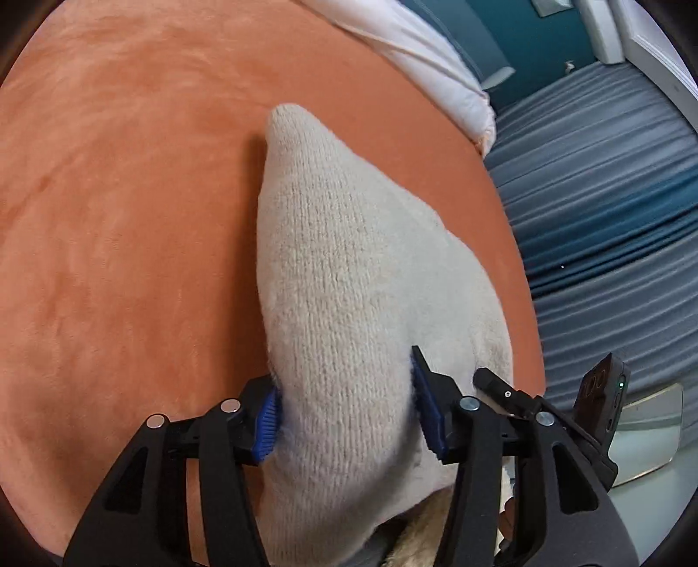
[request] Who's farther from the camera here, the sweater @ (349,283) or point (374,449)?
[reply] The sweater @ (349,283)
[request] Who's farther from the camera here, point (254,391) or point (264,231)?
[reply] Point (264,231)
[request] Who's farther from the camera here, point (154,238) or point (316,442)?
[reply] Point (154,238)
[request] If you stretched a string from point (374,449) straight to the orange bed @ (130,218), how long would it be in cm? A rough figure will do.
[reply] 17 centimeters
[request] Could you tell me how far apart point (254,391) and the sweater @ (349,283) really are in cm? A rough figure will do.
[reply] 6 centimeters
